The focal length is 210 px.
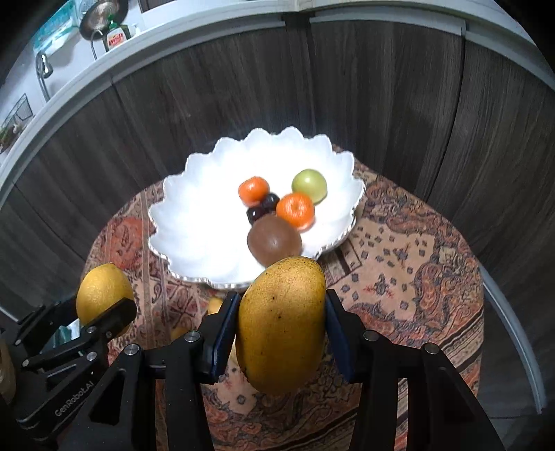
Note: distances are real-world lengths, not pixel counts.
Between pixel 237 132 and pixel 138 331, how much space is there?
18.72 inches

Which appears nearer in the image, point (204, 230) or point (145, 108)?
point (204, 230)

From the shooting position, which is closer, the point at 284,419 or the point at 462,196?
the point at 284,419

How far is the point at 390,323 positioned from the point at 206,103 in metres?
0.524

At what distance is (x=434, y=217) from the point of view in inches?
10.13

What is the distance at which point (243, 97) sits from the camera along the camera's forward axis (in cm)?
41.8

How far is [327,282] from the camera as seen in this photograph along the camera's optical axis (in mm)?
236

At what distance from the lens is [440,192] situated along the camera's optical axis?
28.2 cm

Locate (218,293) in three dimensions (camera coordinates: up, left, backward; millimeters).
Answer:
(-67, 76, -249)

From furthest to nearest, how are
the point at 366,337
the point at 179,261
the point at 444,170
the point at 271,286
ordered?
the point at 444,170 → the point at 179,261 → the point at 271,286 → the point at 366,337

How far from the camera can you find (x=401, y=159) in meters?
0.329

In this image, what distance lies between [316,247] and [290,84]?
44.5 centimetres

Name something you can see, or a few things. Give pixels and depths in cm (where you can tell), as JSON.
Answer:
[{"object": "yellow mango", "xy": [283, 324], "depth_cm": 9.4}, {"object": "small yellow fruit", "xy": [178, 333]}]

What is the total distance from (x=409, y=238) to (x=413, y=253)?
23 millimetres

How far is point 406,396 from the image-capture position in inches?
5.56

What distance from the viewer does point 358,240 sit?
10.13 inches

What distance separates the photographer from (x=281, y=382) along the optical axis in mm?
90

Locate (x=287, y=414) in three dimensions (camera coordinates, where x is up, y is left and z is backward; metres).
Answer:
(-0.170, -0.006, -0.156)
